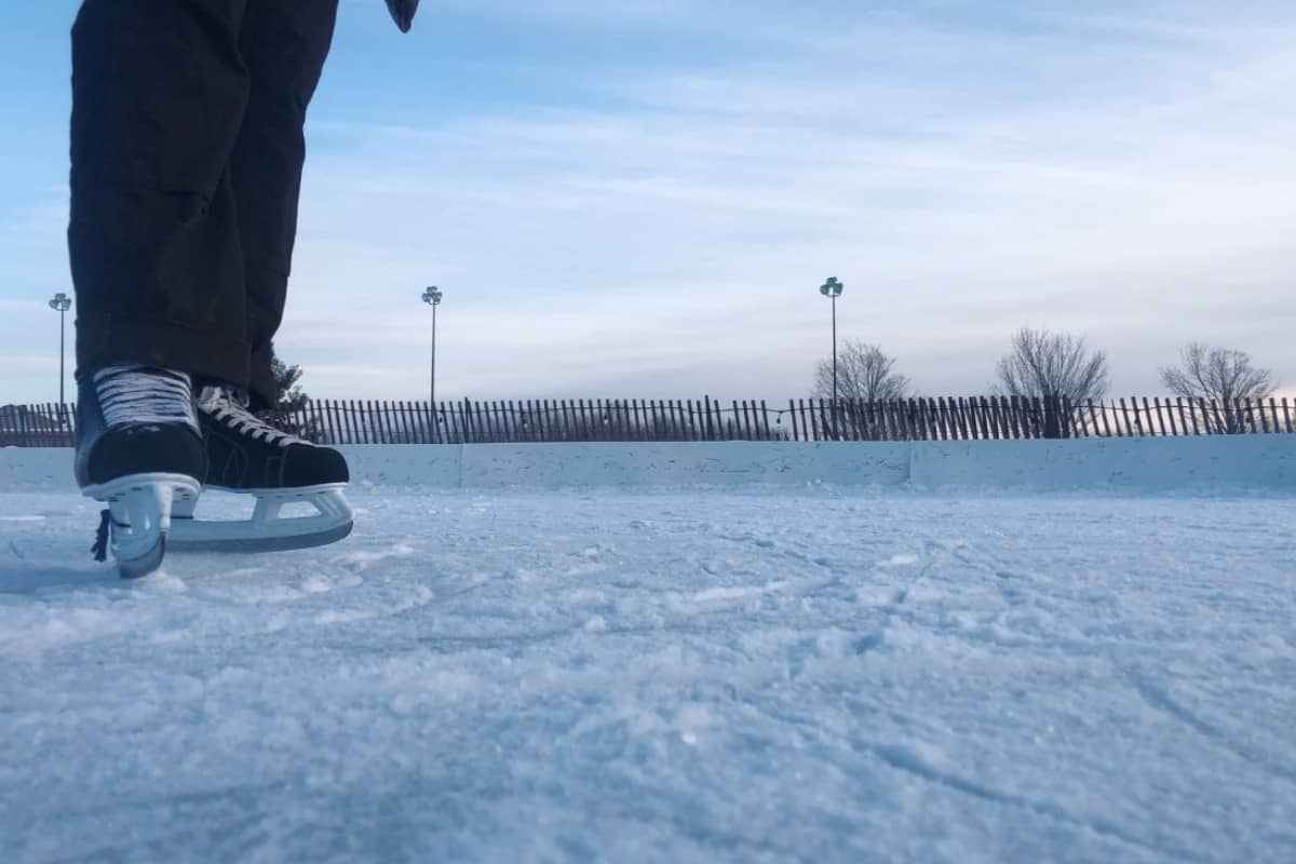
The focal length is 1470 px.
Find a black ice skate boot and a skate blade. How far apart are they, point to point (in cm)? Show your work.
Black ice skate boot: at (137, 457), depth ≈ 133.8 cm
Skate blade: at (268, 524), depth ≈ 161.4 cm
Difference in the image plane ≈ 9.1 cm
Depth difference = 161.4 - 133.8 = 27.6 cm
Total distance = √(difference in the image plane² + depth difference²) = √(9.1² + 27.6²) = 29.1 cm
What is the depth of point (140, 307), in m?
1.396
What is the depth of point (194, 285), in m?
1.443
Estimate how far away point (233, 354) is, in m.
1.505
